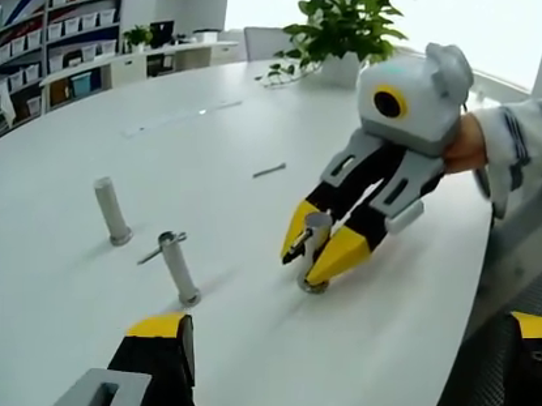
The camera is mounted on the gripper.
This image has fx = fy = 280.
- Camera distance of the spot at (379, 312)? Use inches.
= 7.4
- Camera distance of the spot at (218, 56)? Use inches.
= 111.5
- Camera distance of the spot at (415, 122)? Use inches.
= 6.4
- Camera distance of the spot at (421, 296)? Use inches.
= 7.7
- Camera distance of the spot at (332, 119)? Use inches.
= 21.6
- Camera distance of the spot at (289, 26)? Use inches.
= 31.2
